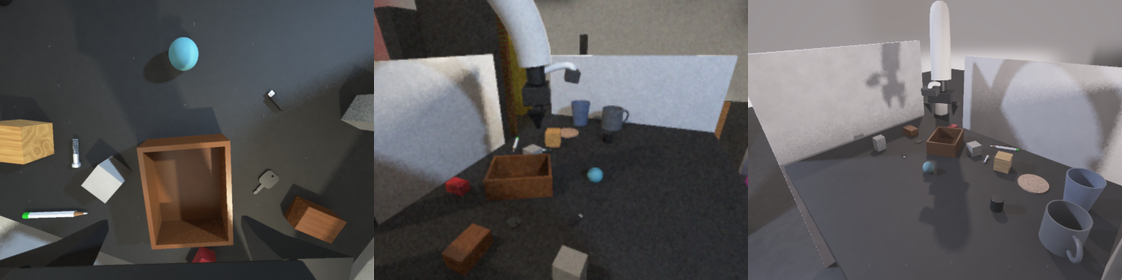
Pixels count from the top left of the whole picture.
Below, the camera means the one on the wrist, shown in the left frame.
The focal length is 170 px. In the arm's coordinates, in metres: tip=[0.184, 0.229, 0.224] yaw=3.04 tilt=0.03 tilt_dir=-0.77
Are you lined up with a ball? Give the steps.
Ball: at (183, 53)
Spot straight below the gripper: (184, 150)
Error right in the picture ≈ 0.007 m
Error up in the picture ≈ 0.133 m
Picture right, in the arm's axes = (cos(yaw), sin(yaw)) = (cos(3.04), sin(3.04)) = (-0.995, 0.101)
Picture up, in the arm's axes = (-sin(yaw), cos(yaw)) = (-0.101, -0.995)
Move = error right * picture right + error up * picture up = 0.007 * (-0.995, 0.101) + 0.133 * (-0.101, -0.995) = (-0.020, -0.132) m
New position = tip + move = (0.184, 0.229) + (-0.020, -0.132) = (0.164, 0.097) m
Distance to move = sqrt((-0.020)^2 + (-0.132)^2) = 0.134 m
Lined up (within 0.02 m)? 0.134 >= 0.02, so no
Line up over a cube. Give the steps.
Cube: at (106, 178)
Spot straight below the gripper: (184, 150)
Error right in the picture ≈ -0.110 m
Error up in the picture ≈ -0.027 m
Picture right, in the arm's axes = (cos(yaw), sin(yaw)) = (cos(3.04), sin(3.04)) = (-0.995, 0.101)
Picture up, in the arm's axes = (-sin(yaw), cos(yaw)) = (-0.101, -0.995)
Move = error right * picture right + error up * picture up = -0.110 * (-0.995, 0.101) + (-0.027) * (-0.101, -0.995) = (0.112, 0.016) m
New position = tip + move = (0.184, 0.229) + (0.112, 0.016) = (0.296, 0.245) m
Distance to move = sqrt(0.112^2 + 0.016^2) = 0.113 m
Lined up already (within 0.02 m)? 0.113 >= 0.02, so no
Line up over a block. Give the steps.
Block: at (314, 219)
Spot straight below the gripper: (184, 150)
Error right in the picture ≈ 0.197 m
Error up in the picture ≈ -0.109 m
Picture right, in the arm's axes = (cos(yaw), sin(yaw)) = (cos(3.04), sin(3.04)) = (-0.995, 0.101)
Picture up, in the arm's axes = (-sin(yaw), cos(yaw)) = (-0.101, -0.995)
Move = error right * picture right + error up * picture up = 0.197 * (-0.995, 0.101) + (-0.109) * (-0.101, -0.995) = (-0.185, 0.128) m
New position = tip + move = (0.184, 0.229) + (-0.185, 0.128) = (-0.001, 0.357) m
Distance to move = sqrt((-0.185)^2 + 0.128^2) = 0.225 m
Lined up already (within 0.02 m)? 0.225 >= 0.02, so no
